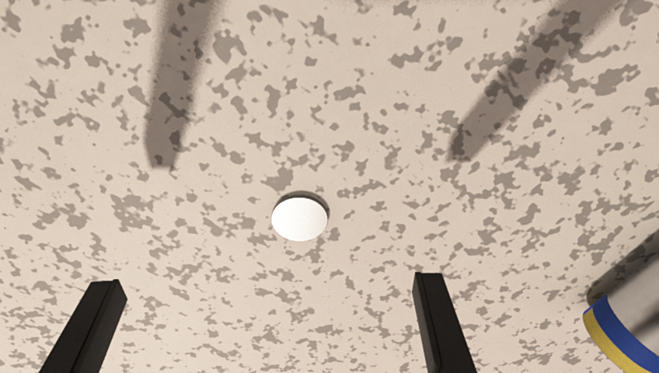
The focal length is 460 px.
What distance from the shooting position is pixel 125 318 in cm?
19.9

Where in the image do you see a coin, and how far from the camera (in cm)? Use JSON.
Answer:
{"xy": [299, 217], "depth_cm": 16.7}

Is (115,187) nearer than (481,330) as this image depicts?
Yes

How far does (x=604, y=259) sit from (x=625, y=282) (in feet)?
0.037

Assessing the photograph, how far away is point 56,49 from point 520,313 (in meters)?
0.201

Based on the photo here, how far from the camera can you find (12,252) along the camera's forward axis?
176 millimetres

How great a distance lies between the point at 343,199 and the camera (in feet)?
0.540

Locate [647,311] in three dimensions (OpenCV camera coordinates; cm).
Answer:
(11.6, 4.6, 16.9)

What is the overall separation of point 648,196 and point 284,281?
0.140 m

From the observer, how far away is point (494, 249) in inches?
7.10

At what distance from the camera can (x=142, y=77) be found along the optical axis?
137 millimetres

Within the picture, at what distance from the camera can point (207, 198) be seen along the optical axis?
0.163 m

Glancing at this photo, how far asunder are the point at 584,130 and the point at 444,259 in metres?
0.069

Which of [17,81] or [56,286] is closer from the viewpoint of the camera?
[17,81]

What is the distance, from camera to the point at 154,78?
13.7cm

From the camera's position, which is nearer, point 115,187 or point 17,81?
point 17,81

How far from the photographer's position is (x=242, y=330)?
0.205 m

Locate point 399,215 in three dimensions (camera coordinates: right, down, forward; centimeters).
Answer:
(2.6, 1.1, 17.0)
